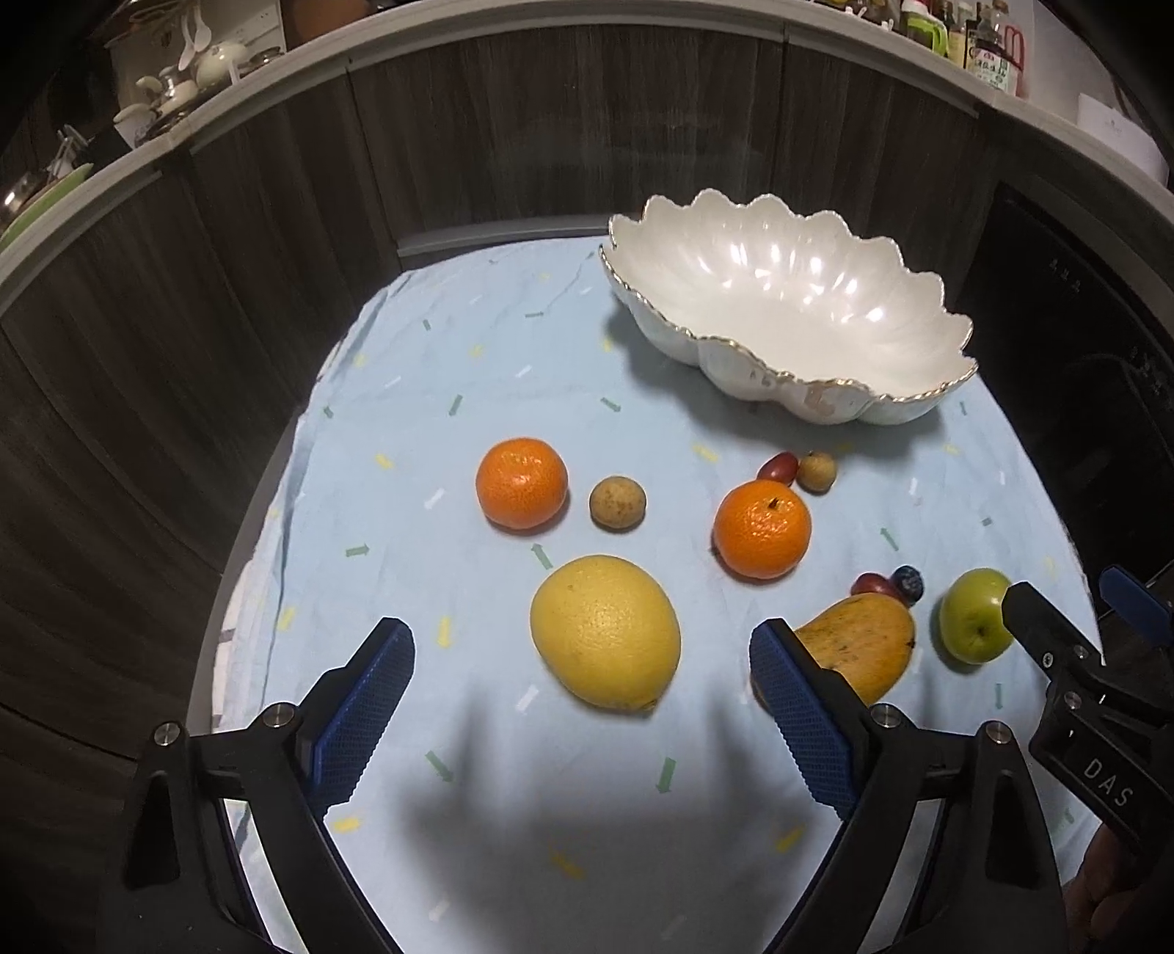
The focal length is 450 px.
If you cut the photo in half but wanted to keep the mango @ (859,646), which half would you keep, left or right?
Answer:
right
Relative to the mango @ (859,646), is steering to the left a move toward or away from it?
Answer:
away from
